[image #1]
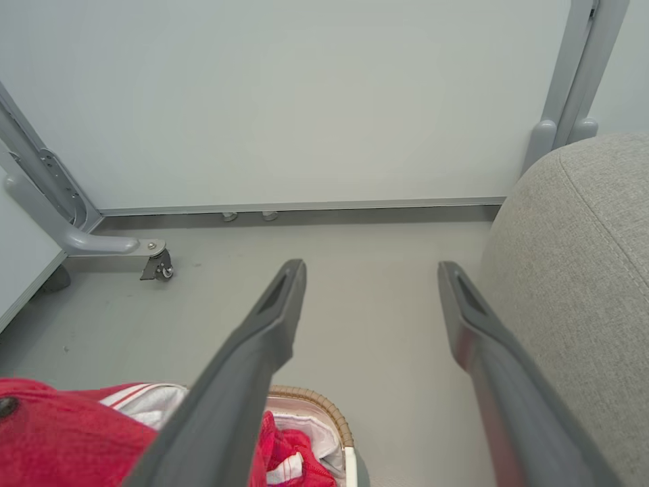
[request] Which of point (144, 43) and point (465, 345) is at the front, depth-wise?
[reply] point (465, 345)
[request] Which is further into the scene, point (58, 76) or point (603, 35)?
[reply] point (58, 76)
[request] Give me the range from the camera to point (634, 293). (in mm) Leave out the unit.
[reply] 175
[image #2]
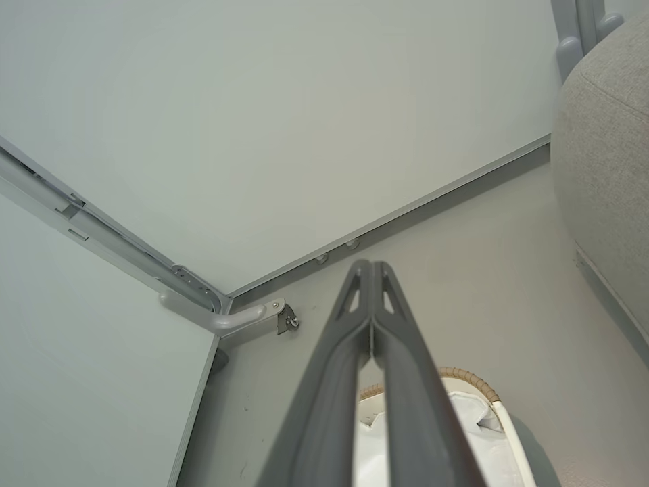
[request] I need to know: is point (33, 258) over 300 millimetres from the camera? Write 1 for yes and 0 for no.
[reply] 1
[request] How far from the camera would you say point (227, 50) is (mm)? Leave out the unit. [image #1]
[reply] 495
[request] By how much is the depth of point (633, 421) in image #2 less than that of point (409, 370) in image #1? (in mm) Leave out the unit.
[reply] 151
